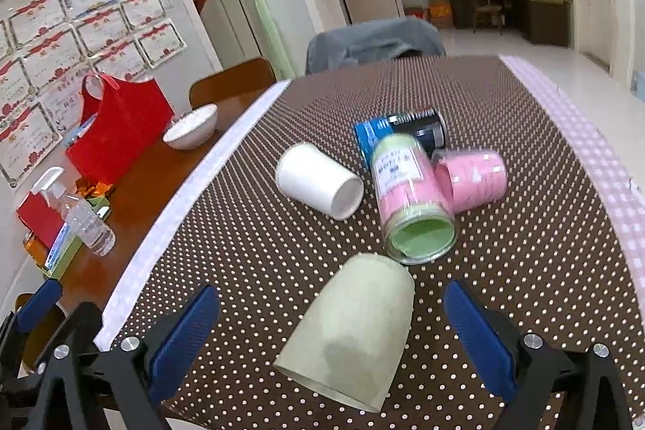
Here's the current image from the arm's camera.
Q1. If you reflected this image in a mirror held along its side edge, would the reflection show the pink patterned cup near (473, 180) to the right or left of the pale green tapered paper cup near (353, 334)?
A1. left

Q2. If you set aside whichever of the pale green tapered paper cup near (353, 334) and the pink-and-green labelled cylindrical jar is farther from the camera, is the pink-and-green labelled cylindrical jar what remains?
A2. no

